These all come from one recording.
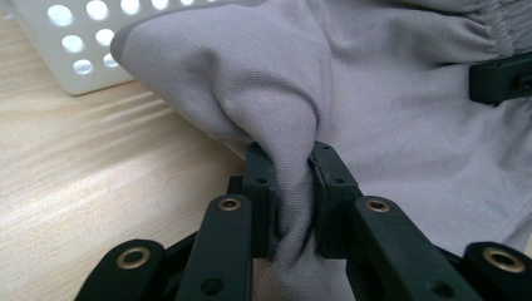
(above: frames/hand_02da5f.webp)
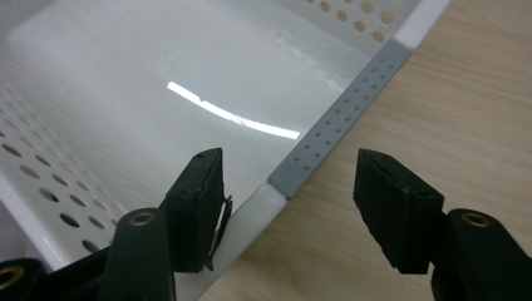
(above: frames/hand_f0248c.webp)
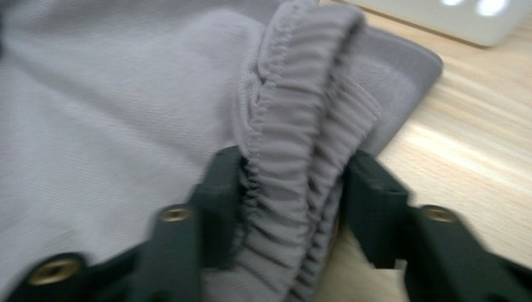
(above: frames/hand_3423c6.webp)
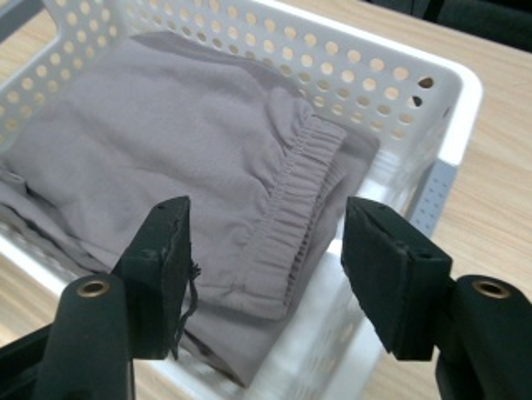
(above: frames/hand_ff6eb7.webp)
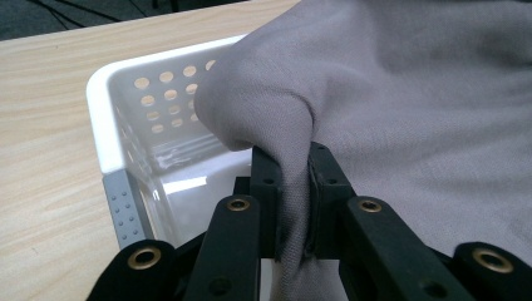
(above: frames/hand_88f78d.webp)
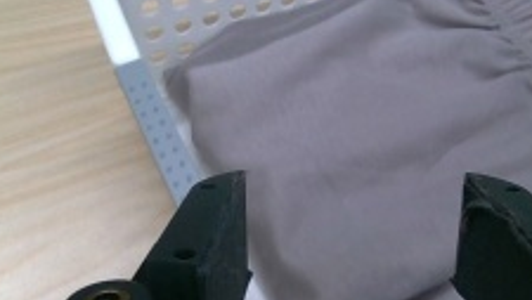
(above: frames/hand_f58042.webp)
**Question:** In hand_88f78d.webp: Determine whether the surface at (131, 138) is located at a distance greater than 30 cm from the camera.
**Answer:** no

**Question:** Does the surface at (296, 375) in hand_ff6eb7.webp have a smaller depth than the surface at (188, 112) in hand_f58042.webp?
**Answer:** yes

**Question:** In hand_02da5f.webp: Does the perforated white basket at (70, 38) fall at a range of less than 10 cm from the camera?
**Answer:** no

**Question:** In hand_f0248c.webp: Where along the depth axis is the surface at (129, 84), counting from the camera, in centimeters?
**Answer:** 21.7 cm

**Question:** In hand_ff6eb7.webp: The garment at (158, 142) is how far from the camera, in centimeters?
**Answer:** 24.8 cm

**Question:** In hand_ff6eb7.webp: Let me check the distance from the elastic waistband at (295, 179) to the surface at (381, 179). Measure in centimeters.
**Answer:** 7.4 cm

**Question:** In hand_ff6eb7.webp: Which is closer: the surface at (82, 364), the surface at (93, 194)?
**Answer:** the surface at (82, 364)

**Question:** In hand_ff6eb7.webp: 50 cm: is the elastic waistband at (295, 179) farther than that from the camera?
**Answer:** no

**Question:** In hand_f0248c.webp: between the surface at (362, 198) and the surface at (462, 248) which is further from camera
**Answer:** the surface at (362, 198)

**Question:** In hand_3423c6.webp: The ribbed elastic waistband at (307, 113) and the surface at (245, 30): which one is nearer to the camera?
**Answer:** the ribbed elastic waistband at (307, 113)

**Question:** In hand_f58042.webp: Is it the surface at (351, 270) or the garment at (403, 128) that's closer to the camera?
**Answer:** the surface at (351, 270)

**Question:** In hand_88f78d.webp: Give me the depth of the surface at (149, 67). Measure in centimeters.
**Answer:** 15.9 cm

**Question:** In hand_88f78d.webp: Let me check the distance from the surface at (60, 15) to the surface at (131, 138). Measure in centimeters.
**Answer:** 141.2 cm

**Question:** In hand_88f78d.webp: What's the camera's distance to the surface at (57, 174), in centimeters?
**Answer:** 20.0 cm

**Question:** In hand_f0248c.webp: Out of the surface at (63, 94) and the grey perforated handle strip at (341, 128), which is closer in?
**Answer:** the grey perforated handle strip at (341, 128)

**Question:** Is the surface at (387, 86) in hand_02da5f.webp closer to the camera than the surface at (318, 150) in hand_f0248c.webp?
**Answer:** no

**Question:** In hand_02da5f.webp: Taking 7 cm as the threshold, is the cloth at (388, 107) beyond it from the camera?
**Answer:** yes

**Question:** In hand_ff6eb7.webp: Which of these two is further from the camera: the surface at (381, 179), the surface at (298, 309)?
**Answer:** the surface at (381, 179)

